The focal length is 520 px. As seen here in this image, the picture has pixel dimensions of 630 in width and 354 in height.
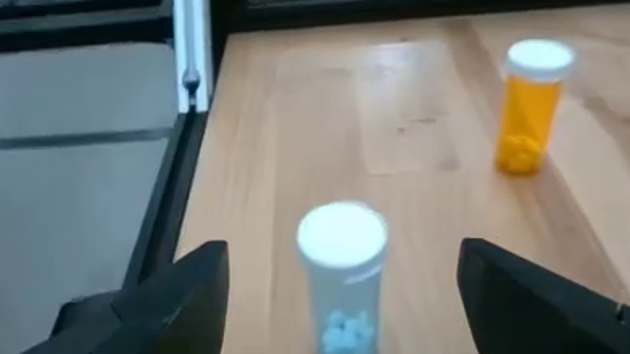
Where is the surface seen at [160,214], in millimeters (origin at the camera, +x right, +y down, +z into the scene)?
(-76, 19, 254)

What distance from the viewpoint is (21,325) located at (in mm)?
1212

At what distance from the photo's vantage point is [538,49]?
0.228 meters

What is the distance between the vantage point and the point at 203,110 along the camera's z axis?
0.323m

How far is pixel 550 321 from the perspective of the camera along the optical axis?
0.076m

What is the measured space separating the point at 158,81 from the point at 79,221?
0.788 metres

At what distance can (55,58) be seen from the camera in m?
2.311

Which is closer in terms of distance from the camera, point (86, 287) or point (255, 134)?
point (255, 134)

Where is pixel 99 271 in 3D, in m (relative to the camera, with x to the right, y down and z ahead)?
(-0.563, 0.245, 1.332)

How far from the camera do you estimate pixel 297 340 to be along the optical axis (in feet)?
0.645

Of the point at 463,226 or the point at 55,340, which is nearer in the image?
the point at 55,340

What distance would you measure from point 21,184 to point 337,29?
5.136 ft

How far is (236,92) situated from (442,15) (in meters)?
0.175

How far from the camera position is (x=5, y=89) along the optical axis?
83.27 inches

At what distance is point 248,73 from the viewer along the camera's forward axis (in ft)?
1.172

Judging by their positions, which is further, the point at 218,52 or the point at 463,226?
the point at 218,52

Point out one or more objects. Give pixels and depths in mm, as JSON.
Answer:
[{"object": "pale blue bottle", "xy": [340, 285], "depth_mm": 153}, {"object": "orange bottle", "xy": [532, 103], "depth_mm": 232}]

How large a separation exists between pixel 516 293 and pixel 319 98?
9.91 inches
